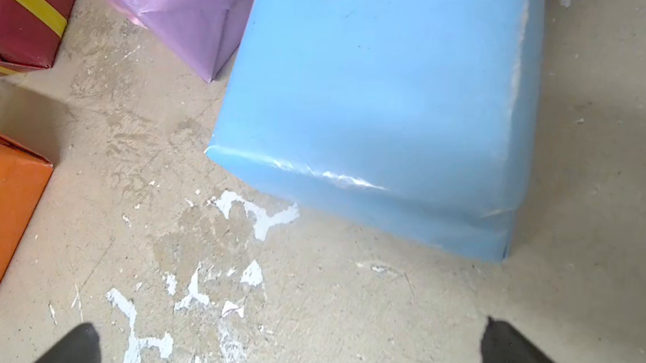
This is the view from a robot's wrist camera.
Looking at the gripper, you'd find the light blue box at pixel column 377, row 119 off to the right in this shot.
best vertical move in the frame to get away from the light blue box at pixel column 377, row 119: down
